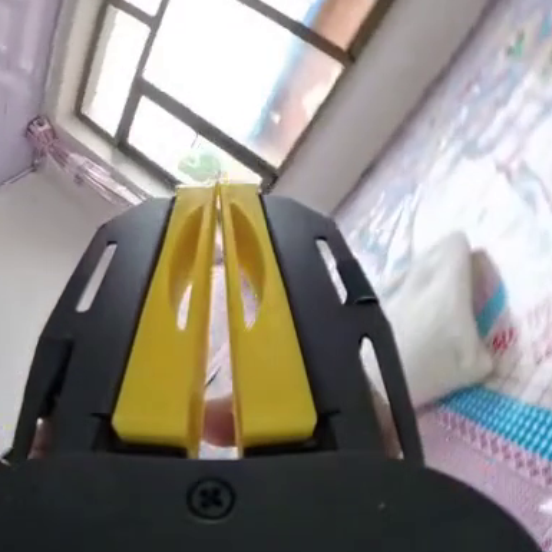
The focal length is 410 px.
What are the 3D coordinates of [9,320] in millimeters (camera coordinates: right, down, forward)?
(-1843, 385, 2481)

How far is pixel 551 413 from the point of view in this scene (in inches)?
13.38

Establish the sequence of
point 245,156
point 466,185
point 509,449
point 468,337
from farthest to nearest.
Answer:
point 245,156 → point 466,185 → point 468,337 → point 509,449

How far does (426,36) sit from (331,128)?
728mm

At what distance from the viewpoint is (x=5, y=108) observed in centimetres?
232.8

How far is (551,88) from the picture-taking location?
25.62 inches

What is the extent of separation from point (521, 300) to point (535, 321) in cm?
5.3

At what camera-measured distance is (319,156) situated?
2318 mm

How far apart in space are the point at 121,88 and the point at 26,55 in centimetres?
76.7

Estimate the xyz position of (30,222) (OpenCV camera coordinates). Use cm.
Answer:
(-195.6, -36.4, 285.6)

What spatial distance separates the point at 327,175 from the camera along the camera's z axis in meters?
2.369

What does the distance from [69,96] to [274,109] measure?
5.454 feet

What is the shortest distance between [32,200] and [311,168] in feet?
7.589

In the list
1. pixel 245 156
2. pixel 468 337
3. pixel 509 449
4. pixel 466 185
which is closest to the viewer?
pixel 509 449

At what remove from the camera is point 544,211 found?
0.524 meters

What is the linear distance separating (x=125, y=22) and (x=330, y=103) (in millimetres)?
1619

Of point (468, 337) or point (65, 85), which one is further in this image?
point (65, 85)

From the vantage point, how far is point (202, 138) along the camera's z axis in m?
2.734

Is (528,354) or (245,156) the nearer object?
(528,354)

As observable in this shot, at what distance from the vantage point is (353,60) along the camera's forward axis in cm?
201.2

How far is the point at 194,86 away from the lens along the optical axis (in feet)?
8.354

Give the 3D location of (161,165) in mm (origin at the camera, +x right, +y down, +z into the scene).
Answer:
(-895, -849, 3002)
